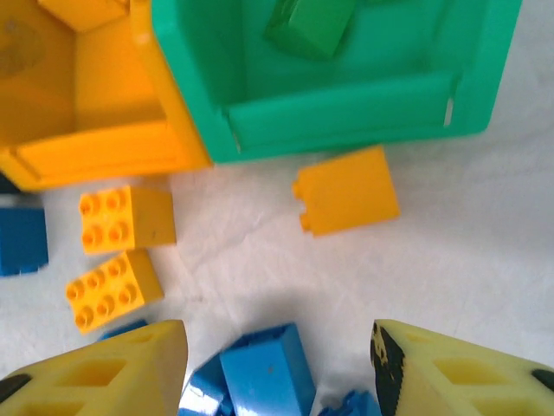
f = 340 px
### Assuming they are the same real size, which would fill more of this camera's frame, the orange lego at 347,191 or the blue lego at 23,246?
The orange lego.

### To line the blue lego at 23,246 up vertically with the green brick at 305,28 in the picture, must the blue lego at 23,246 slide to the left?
No.

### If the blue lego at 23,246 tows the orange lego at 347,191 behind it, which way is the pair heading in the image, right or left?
Left.

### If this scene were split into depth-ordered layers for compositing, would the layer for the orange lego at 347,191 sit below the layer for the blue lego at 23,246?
No.

